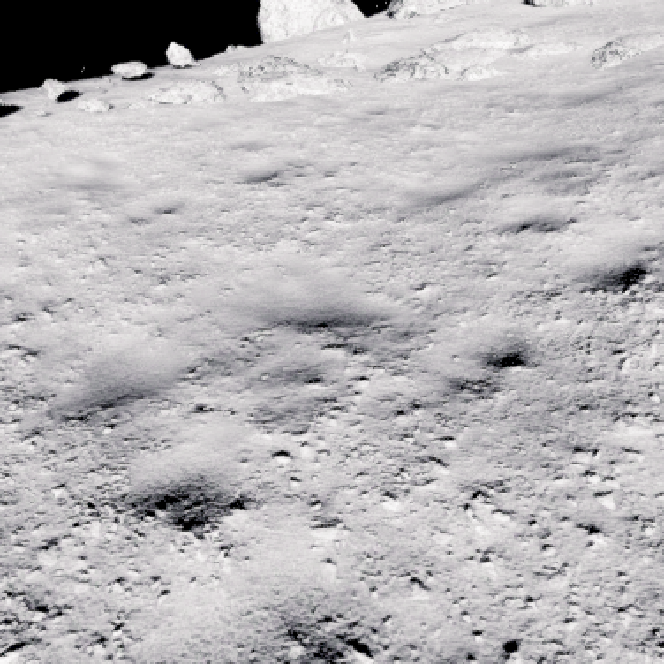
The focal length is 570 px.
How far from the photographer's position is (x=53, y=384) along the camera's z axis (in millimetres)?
4125

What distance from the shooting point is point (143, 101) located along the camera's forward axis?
9.40m

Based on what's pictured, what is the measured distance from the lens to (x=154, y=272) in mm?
5376

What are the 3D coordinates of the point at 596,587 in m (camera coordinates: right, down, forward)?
(1.06, 1.02, 2.79)

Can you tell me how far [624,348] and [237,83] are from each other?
8957 millimetres

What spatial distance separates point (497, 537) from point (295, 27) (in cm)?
1864

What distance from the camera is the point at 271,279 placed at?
5.36m

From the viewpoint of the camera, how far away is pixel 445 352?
166 inches

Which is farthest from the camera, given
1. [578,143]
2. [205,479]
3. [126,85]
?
[126,85]

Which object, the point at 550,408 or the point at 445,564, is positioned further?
the point at 550,408

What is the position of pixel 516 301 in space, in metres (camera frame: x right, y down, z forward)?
(1.39, -0.28, 4.70)

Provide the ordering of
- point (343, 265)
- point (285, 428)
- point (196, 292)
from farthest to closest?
point (343, 265) → point (196, 292) → point (285, 428)

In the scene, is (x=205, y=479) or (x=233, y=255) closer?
(x=205, y=479)

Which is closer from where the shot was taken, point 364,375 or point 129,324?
point 364,375

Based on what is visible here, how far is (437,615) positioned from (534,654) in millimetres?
360

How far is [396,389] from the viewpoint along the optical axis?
3.91m

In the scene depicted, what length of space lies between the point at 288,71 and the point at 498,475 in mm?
9367

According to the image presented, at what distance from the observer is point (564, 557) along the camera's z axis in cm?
290

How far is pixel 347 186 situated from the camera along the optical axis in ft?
22.7

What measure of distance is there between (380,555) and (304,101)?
8.22m

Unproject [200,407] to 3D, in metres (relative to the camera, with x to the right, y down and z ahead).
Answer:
(-0.90, 0.49, 3.84)

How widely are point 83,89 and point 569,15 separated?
34.6 ft

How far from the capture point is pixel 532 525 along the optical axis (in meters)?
3.04
